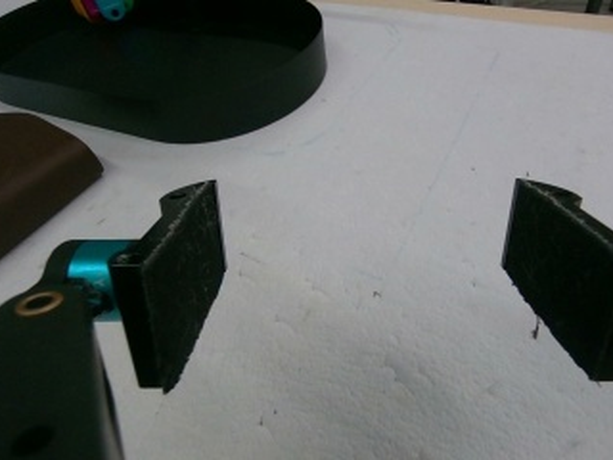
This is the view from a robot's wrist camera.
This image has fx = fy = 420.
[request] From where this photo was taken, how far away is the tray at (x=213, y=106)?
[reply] roughly 23.7 centimetres
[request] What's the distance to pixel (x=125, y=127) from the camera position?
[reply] roughly 26.8 centimetres
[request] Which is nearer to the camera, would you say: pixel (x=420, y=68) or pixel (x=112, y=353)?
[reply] pixel (x=112, y=353)
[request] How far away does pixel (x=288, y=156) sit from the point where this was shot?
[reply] roughly 23.3 centimetres
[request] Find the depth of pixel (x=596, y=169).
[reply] roughly 19.0 centimetres
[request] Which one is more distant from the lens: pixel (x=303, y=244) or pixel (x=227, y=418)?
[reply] pixel (x=303, y=244)
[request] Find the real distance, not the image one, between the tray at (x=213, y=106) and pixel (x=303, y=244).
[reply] roughly 10.3 centimetres
